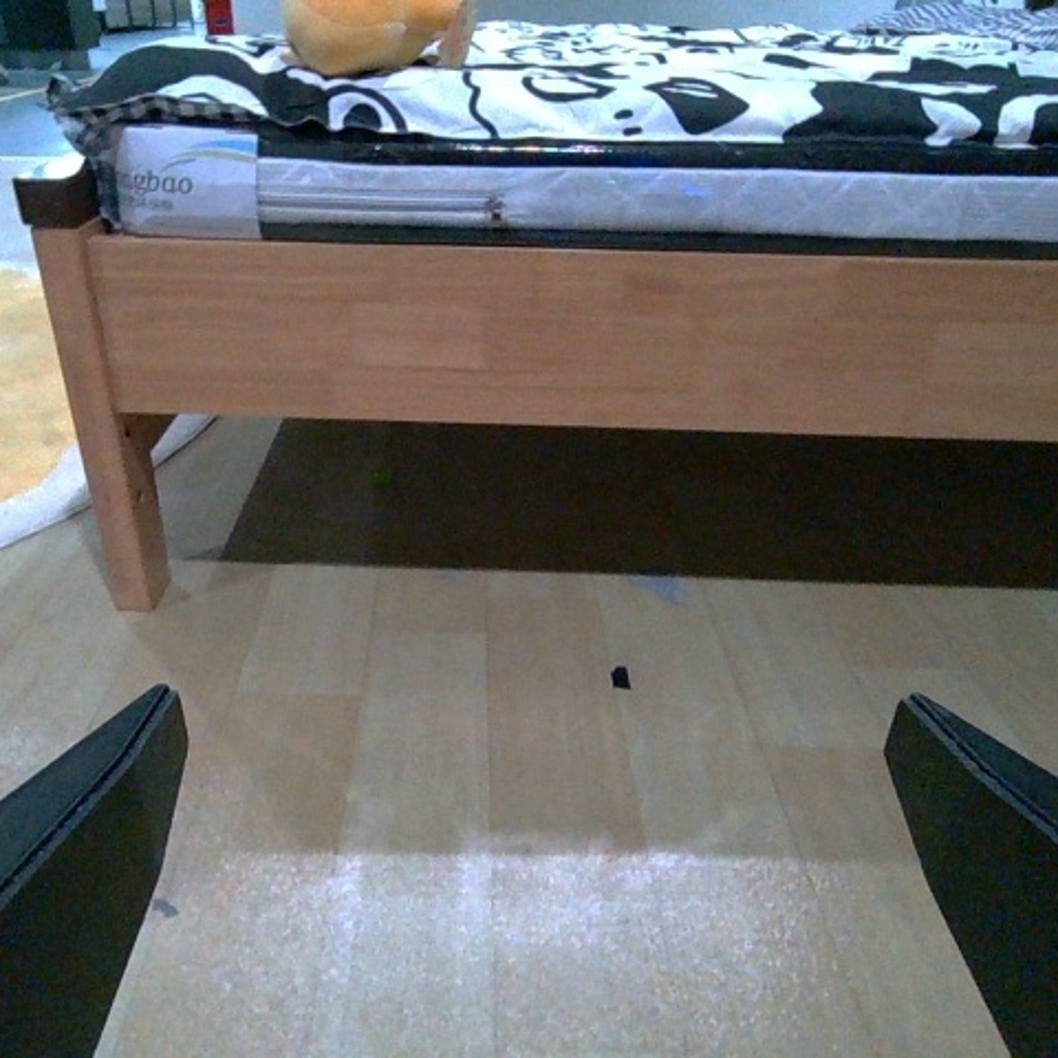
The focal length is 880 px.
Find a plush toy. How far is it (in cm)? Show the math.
Location: (338, 38)
Opposite edges: (287, 38), (468, 38)
Size in pixels = 468 - 287 = 181 px
Physical size ≈ 16.5 cm
Distance from the camera = focal length × physical size / size in pixels = 880 × 16.5 / 181 = 80.2 cm
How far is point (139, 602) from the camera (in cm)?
94.6
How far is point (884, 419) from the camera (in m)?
0.795
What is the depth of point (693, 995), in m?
0.596
